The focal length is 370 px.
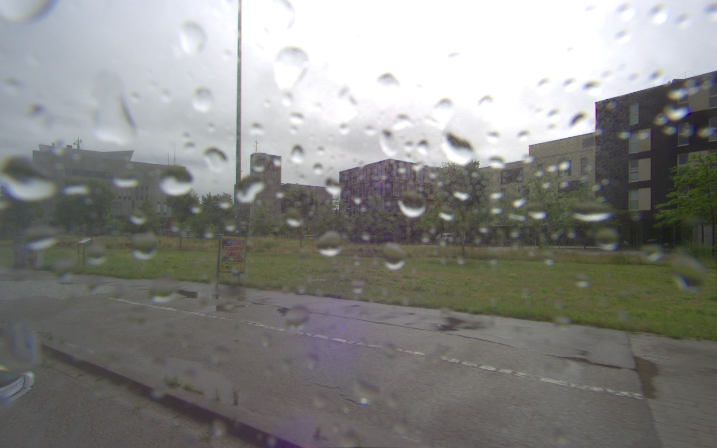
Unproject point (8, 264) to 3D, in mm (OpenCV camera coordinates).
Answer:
(-13634, 1273, 14281)

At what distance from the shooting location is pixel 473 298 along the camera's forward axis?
7.50 metres

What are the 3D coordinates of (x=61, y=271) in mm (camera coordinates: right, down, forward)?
(-10008, 1307, 12335)

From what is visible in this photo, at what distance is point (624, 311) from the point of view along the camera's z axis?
691cm

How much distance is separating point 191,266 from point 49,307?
785cm

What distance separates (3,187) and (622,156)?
67184mm

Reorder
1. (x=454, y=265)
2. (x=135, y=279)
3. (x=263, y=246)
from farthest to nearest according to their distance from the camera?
(x=263, y=246) → (x=454, y=265) → (x=135, y=279)

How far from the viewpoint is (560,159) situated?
181 ft

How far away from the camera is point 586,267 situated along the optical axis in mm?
15618

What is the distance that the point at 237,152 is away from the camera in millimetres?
9562

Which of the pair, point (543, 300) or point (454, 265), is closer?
point (543, 300)

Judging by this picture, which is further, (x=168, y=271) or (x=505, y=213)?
(x=505, y=213)

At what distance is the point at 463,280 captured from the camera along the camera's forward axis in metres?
10.9

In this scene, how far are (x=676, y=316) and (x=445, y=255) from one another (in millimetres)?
15304

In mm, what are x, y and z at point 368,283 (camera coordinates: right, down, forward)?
(262, 1389, 10158)

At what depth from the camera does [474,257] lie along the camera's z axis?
68.1ft

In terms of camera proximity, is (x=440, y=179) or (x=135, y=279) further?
(x=440, y=179)

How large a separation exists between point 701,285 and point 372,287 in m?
9.84

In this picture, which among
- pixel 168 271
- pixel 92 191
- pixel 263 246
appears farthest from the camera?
pixel 92 191

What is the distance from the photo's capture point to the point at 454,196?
22.0 meters

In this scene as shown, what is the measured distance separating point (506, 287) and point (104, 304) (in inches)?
359

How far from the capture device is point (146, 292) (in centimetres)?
817

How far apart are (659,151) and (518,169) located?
76.9ft
